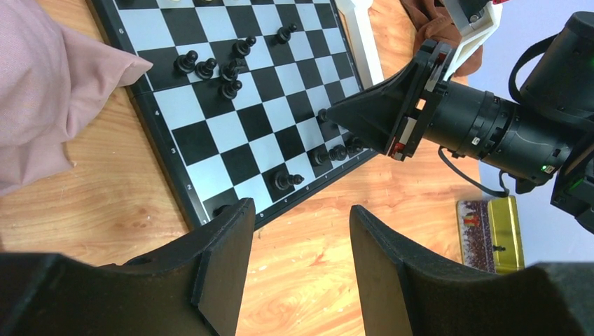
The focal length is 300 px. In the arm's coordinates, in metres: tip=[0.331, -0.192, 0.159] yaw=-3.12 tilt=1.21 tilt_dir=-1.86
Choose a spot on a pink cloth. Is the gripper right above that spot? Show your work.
Pink cloth: pixel (42, 122)
Going straight down, the gripper lands at: (193, 220)
Error right in the picture: about -0.105 m
Error up in the picture: about 0.034 m
Picture right, in the arm's axes = (cos(yaw), sin(yaw)) = (cos(-3.12), sin(-3.12)) = (-1.000, -0.022)
Picture up, in the arm's axes = (-sin(yaw), cos(yaw)) = (0.022, -1.000)
Move = error right * picture right + error up * picture up = -0.105 * (-1.000, -0.022) + 0.034 * (0.022, -1.000) = (0.106, -0.032) m
New position = tip + move = (0.331, -0.192) + (0.106, -0.032) = (0.437, -0.224) m
Length of the move = sqrt(0.106^2 + (-0.032)^2) = 0.111 m
Lined up (within 0.02 m)? 0.111 >= 0.02, so no
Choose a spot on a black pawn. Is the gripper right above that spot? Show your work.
Black pawn: pixel (186, 59)
Going straight down, the gripper lands at: (193, 220)
Error right in the picture: about -0.032 m
Error up in the picture: about 0.124 m
Picture right, in the arm's axes = (cos(yaw), sin(yaw)) = (cos(-3.12), sin(-3.12)) = (-1.000, -0.022)
Picture up, in the arm's axes = (-sin(yaw), cos(yaw)) = (0.022, -1.000)
Move = error right * picture right + error up * picture up = -0.032 * (-1.000, -0.022) + 0.124 * (0.022, -1.000) = (0.035, -0.123) m
New position = tip + move = (0.331, -0.192) + (0.035, -0.123) = (0.366, -0.315) m
Length of the move = sqrt(0.035^2 + (-0.123)^2) = 0.128 m
Lined up (within 0.02 m)? 0.128 >= 0.02, so no
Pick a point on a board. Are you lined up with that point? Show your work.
Board: pixel (228, 141)
Going straight down, the gripper lands at: (193, 220)
Error right in the picture: about 0.017 m
Error up in the picture: about 0.070 m
Picture right, in the arm's axes = (cos(yaw), sin(yaw)) = (cos(-3.12), sin(-3.12)) = (-1.000, -0.022)
Picture up, in the arm's axes = (-sin(yaw), cos(yaw)) = (0.022, -1.000)
Move = error right * picture right + error up * picture up = 0.017 * (-1.000, -0.022) + 0.070 * (0.022, -1.000) = (-0.015, -0.070) m
New position = tip + move = (0.331, -0.192) + (-0.015, -0.070) = (0.316, -0.262) m
Length of the move = sqrt((-0.015)^2 + (-0.070)^2) = 0.072 m
Lined up (within 0.02 m)? 0.072 >= 0.02, so no
